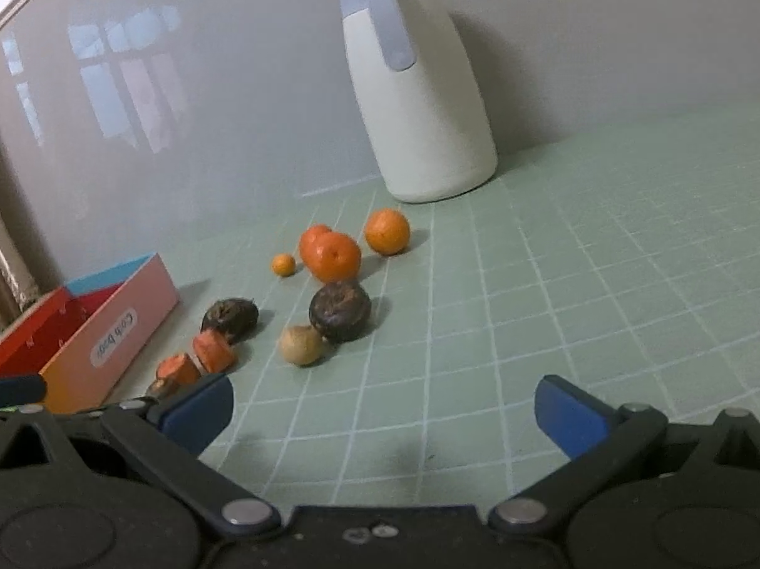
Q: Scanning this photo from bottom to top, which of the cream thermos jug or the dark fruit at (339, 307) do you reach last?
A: the cream thermos jug
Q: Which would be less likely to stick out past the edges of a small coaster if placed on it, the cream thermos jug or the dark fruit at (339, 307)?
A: the dark fruit
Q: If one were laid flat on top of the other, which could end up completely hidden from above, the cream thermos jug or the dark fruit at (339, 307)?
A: the dark fruit
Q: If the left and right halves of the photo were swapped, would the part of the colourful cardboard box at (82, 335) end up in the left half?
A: no
